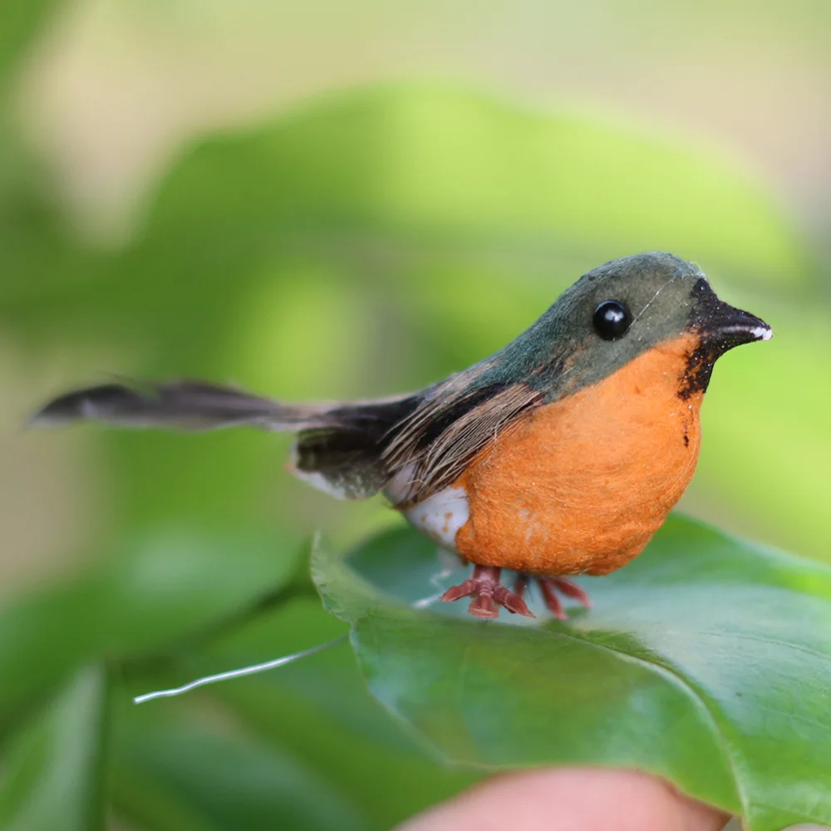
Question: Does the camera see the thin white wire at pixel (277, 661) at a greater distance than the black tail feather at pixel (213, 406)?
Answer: no

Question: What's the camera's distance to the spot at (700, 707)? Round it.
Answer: I'd say 14 cm.

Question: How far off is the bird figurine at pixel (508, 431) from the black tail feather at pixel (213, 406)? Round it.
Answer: Just about 4 cm.

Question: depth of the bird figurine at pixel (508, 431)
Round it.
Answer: Maybe 15 cm.

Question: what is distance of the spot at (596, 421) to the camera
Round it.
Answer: I'd estimate 15 cm.

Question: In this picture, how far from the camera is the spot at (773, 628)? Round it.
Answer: 15 cm or so.

